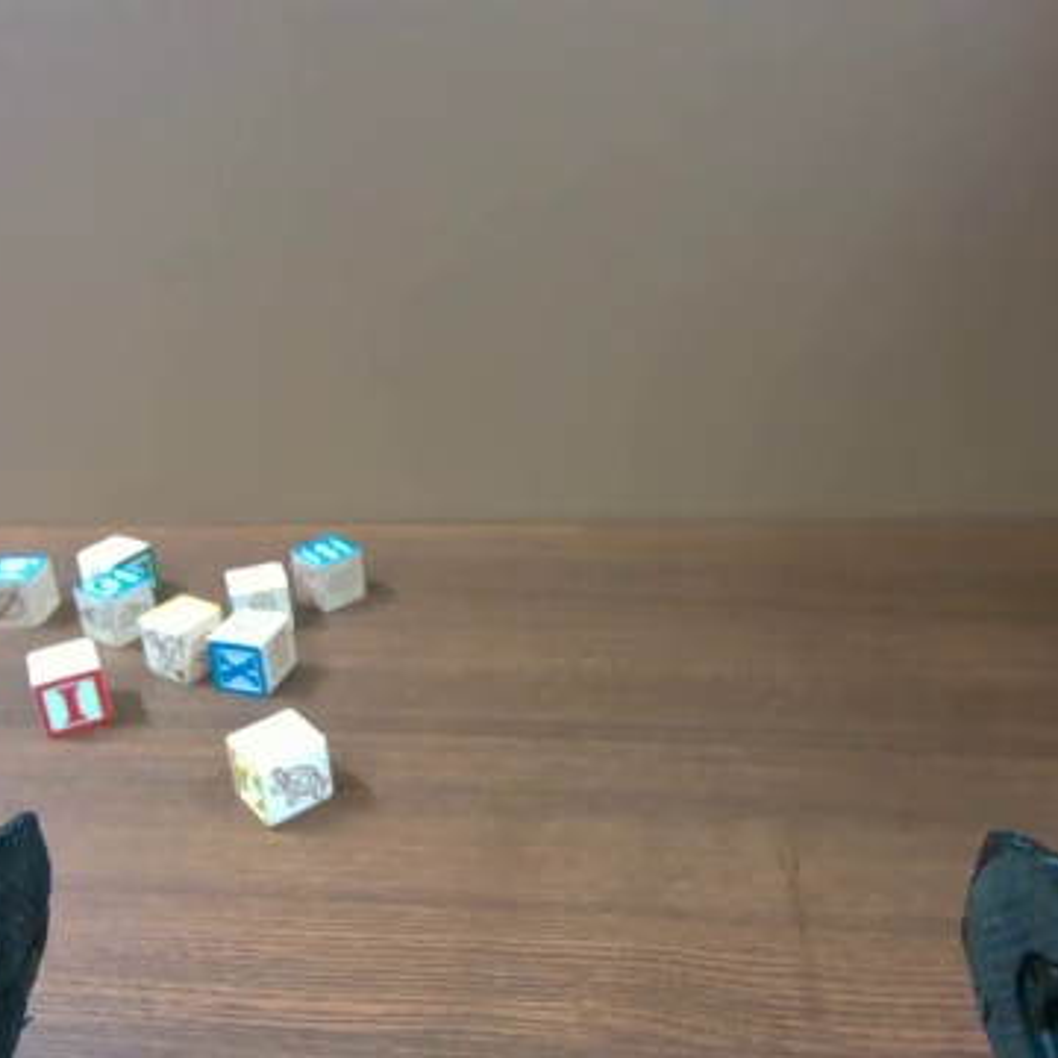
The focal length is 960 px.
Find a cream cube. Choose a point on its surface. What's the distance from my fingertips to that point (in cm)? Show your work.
Where the fingertips would meet: at (505, 876), depth ≈ 9.5 cm
Cream cube: at (180, 621), depth ≈ 47.2 cm
Ahead = object depth − fingertip depth = 47.2 − 9.5 = 37.7 cm
Right of the fingertips ≈ -16.2 cm
Down from the fingertips ≈ 1.2 cm
Total distance = √(ahead² + right² + down²) = √(37.7² + (-16.2)² + 1.2²) = 41.1 cm
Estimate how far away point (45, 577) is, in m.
0.533
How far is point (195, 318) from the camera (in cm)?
60.2
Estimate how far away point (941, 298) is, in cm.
57.3
